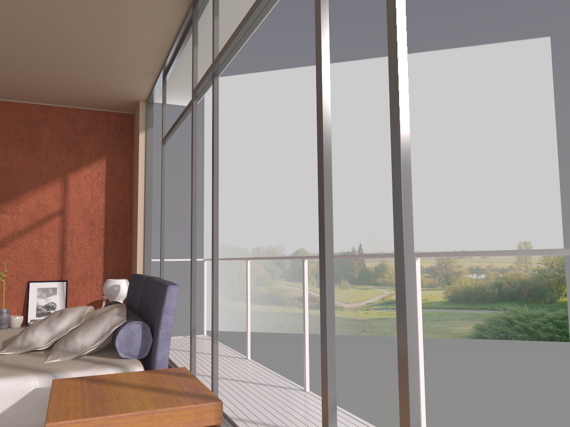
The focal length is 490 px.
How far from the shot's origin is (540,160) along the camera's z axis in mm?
20573

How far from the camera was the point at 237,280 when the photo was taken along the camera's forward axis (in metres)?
23.9

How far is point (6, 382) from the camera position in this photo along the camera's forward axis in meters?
2.10

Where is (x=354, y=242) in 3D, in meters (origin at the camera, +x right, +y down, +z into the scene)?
(3.18, 1.33, 22.44)

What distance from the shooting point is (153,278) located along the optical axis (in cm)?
299

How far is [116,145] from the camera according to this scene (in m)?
6.86

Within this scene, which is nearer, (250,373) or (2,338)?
(2,338)

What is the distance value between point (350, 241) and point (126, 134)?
16.6 meters

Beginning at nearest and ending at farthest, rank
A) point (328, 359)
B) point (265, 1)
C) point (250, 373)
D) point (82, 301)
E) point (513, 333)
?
point (328, 359) → point (265, 1) → point (250, 373) → point (82, 301) → point (513, 333)

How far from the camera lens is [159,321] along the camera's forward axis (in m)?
2.46

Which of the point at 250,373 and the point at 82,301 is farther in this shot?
the point at 82,301

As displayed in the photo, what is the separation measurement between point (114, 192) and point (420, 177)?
17.3 meters

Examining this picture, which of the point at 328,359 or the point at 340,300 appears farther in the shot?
the point at 340,300

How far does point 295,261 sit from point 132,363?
68.4ft

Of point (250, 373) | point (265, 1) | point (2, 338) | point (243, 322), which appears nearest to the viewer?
point (265, 1)

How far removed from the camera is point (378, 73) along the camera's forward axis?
22816 mm

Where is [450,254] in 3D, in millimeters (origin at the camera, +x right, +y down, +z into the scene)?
(771, 194, 2306)

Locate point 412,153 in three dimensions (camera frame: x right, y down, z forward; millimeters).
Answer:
(5688, -2676, 22075)

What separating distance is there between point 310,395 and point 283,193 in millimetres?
20149

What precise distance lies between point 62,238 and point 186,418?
18.0 ft

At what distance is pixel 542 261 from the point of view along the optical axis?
796 inches

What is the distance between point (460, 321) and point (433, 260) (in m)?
2.76

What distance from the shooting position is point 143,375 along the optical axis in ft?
7.02
